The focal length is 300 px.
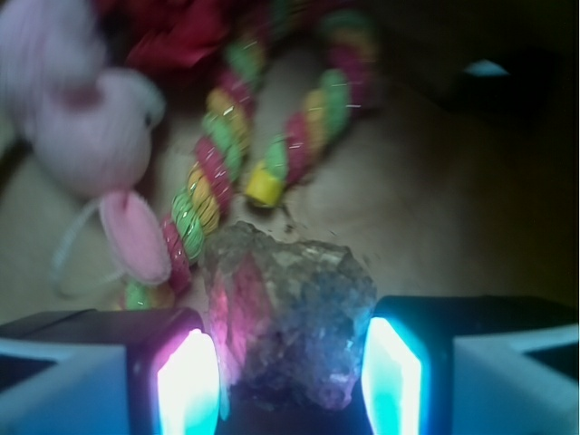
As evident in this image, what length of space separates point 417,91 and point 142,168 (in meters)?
0.114

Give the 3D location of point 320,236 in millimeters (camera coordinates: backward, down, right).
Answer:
(-119, 6, 18)

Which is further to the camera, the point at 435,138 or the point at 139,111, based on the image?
the point at 435,138

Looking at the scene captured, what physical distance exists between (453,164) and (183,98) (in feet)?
0.377

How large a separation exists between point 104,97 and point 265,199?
0.057 meters

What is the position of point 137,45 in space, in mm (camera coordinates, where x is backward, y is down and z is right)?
(-93, -57, -45)

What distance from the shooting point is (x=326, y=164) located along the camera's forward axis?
0.120 meters

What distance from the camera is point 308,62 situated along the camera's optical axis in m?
0.125

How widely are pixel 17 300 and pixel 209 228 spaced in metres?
0.074

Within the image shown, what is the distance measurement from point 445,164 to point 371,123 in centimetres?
3.6

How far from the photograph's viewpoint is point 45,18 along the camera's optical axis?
6.5 cm

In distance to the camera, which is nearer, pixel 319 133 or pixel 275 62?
pixel 319 133

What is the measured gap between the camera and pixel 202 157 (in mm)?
102

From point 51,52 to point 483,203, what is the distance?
15.5 cm

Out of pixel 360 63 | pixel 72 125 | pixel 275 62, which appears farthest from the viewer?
pixel 275 62

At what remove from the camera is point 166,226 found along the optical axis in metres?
0.097

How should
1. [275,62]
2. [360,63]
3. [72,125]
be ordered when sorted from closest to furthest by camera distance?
[72,125] → [360,63] → [275,62]

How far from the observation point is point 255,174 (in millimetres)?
107

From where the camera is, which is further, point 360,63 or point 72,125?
point 360,63

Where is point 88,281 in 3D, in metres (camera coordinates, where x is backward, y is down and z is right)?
(-0.105, 0.022, -0.068)

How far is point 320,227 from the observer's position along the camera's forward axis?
4.70 inches

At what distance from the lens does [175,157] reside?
115mm

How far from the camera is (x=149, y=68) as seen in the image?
0.313 feet
